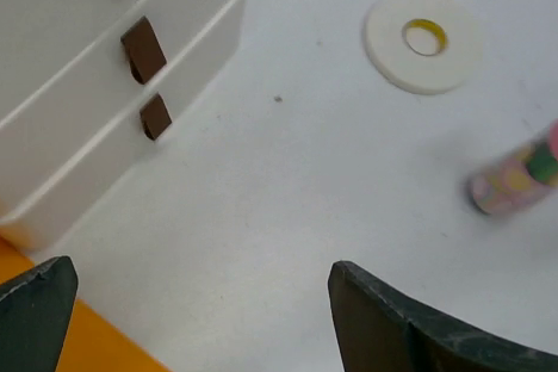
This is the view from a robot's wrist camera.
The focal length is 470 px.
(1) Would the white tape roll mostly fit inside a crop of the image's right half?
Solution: yes
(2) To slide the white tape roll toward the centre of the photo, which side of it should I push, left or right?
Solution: right
